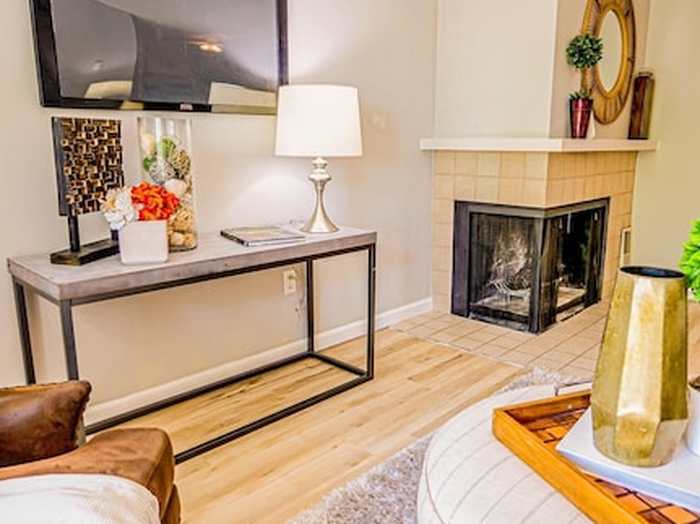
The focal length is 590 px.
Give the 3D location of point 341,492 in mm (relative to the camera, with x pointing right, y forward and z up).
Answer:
(-24, 1777, -702)

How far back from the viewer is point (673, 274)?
1012 millimetres

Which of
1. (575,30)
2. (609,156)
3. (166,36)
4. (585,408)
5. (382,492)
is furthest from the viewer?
(609,156)

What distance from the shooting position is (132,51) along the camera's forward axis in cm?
214

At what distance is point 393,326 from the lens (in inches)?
135

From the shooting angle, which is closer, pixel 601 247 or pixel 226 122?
pixel 226 122

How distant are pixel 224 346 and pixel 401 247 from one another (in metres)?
1.29

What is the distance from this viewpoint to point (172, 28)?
88.0 inches

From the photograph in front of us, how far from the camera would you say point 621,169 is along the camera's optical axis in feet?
13.0

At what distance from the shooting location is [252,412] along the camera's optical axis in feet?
7.80

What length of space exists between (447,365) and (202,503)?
4.65ft

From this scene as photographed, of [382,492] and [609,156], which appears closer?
[382,492]

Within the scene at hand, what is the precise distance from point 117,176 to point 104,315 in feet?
1.87

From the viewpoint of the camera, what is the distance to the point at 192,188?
2.18 meters

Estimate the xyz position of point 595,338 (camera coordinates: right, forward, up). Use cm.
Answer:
(138, 323, -43)

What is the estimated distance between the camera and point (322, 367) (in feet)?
9.36

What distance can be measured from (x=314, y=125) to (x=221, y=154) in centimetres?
43

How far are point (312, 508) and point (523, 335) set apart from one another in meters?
1.96

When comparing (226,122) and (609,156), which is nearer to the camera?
(226,122)

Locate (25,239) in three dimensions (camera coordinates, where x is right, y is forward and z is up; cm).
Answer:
(-109, 201, 8)

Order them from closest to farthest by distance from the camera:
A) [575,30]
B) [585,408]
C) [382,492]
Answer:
[585,408], [382,492], [575,30]

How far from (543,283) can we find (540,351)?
17.7 inches

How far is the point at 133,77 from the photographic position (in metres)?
2.16
